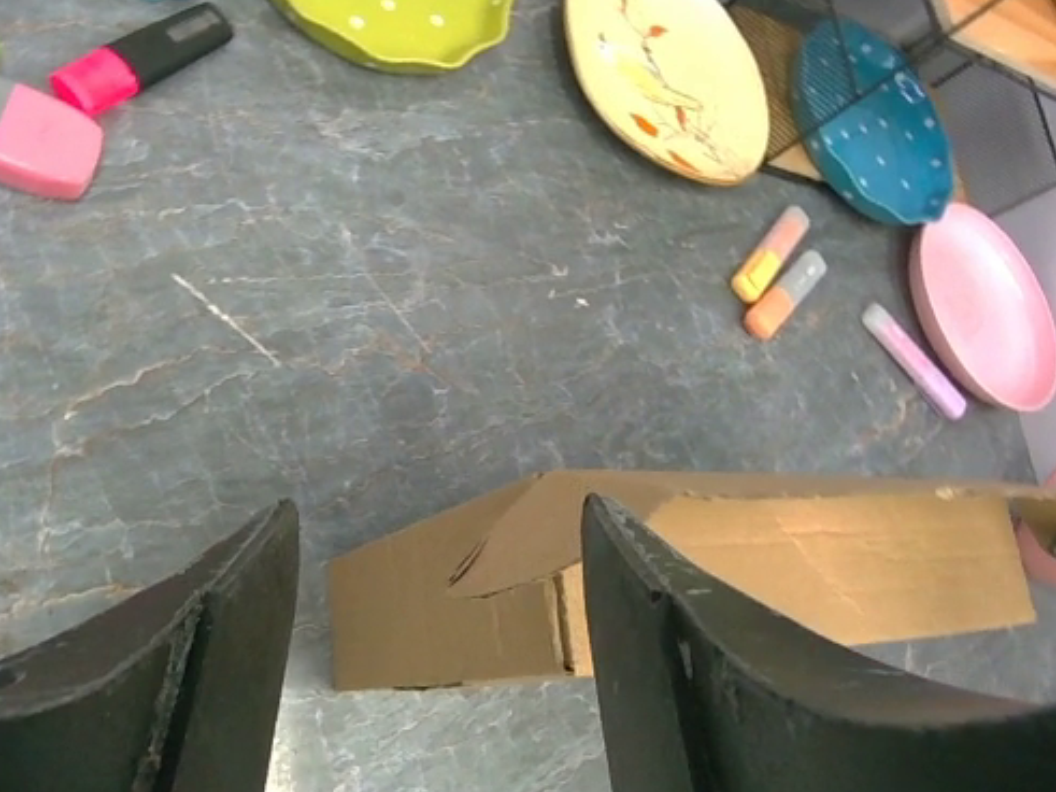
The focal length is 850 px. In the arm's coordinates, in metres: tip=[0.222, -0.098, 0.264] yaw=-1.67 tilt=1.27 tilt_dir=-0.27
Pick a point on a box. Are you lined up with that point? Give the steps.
Box: at (925, 552)
Where the gripper would land if lowered vertically: (161, 630)
Offset right in the image ~ 0.266 m
Offset up in the image ~ 0.025 m
Image right, in the arm's axes = (cos(yaw), sin(yaw)) = (cos(-1.67), sin(-1.67)) = (-0.099, -0.995)
Image up, in the arm's axes = (-sin(yaw), cos(yaw)) = (0.995, -0.099)
Move = offset right * image right + offset up * image up = 0.266 * (-0.099, -0.995) + 0.025 * (0.995, -0.099) = (-0.001, -0.267) m
New position = tip + move = (0.222, -0.098) + (-0.001, -0.267) = (0.221, -0.365) m
Distance to move = sqrt((-0.001)**2 + (-0.267)**2) = 0.267 m
Lined up (within 0.02 m)? 0.267 >= 0.02, so no
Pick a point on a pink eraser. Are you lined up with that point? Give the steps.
Pink eraser: at (29, 143)
Where the gripper would land if lowered vertically: (161, 630)
Offset right in the image ~ -0.085 m
Offset up in the image ~ 0.206 m
Image right, in the arm's axes = (cos(yaw), sin(yaw)) = (cos(-1.67), sin(-1.67)) = (-0.099, -0.995)
Image up, in the arm's axes = (-sin(yaw), cos(yaw)) = (0.995, -0.099)
Move = offset right * image right + offset up * image up = -0.085 * (-0.099, -0.995) + 0.206 * (0.995, -0.099) = (0.213, 0.064) m
New position = tip + move = (0.222, -0.098) + (0.213, 0.064) = (0.435, -0.034) m
Distance to move = sqrt(0.213**2 + 0.064**2) = 0.222 m
Lined up (within 0.02 m)? 0.222 >= 0.02, so no
